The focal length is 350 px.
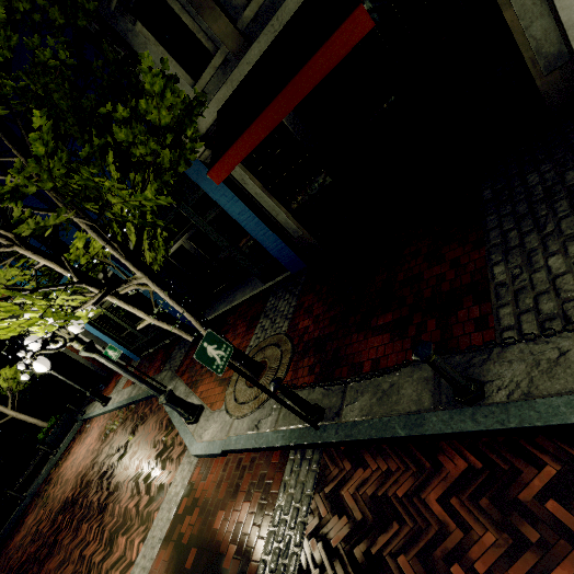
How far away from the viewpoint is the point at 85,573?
21.4 ft

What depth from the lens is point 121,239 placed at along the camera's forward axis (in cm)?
631

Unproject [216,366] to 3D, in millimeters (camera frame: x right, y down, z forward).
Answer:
(-770, 869, 3746)

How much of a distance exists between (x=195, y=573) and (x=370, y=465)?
9.72ft

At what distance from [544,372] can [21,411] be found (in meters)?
26.8

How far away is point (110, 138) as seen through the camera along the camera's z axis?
479 cm

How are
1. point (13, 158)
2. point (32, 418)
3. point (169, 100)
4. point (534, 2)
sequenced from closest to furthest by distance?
point (169, 100)
point (534, 2)
point (13, 158)
point (32, 418)

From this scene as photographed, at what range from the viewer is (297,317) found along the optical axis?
702cm

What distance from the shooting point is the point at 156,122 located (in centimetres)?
435

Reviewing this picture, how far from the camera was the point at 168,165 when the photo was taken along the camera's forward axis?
15.2ft

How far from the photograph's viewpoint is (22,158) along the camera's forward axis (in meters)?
4.60

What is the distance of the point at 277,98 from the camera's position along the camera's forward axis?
455cm

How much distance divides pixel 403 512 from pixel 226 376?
5019 millimetres

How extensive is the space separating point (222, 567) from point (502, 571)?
3318 millimetres

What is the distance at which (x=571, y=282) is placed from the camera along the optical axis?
3.41m

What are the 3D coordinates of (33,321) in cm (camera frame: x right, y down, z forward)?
(-302, 42, 411)

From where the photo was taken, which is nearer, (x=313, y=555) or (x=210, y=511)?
(x=313, y=555)

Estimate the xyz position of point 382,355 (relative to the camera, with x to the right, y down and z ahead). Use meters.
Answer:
(1.25, 0.91, 4.58)

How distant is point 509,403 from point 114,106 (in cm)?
580

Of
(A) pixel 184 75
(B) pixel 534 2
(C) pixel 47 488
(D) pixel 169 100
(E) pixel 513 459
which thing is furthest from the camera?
(C) pixel 47 488

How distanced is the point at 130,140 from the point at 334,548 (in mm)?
5147

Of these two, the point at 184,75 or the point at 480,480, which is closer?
the point at 480,480

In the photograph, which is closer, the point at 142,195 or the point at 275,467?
the point at 142,195
